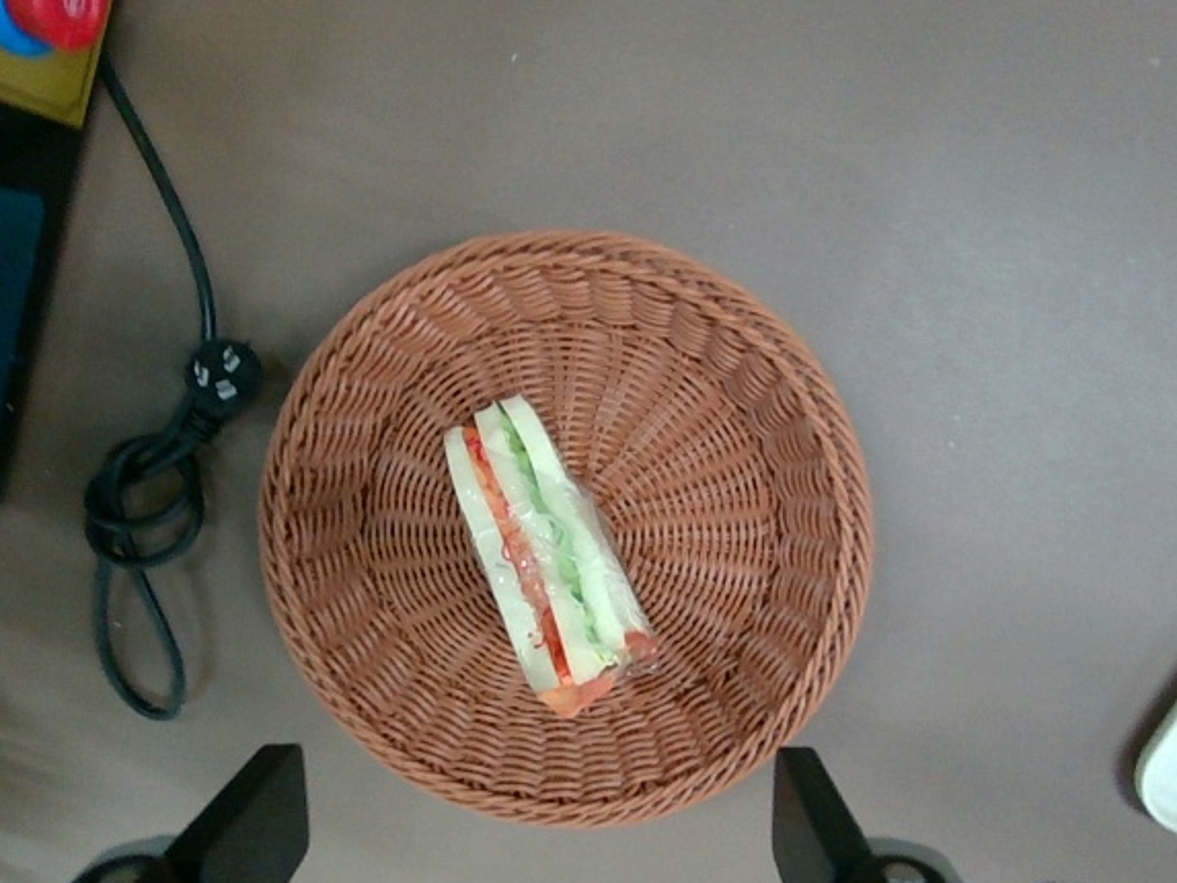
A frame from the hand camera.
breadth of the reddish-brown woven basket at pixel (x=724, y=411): 28.8 cm.
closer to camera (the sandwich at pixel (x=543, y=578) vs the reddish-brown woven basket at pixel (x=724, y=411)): The sandwich.
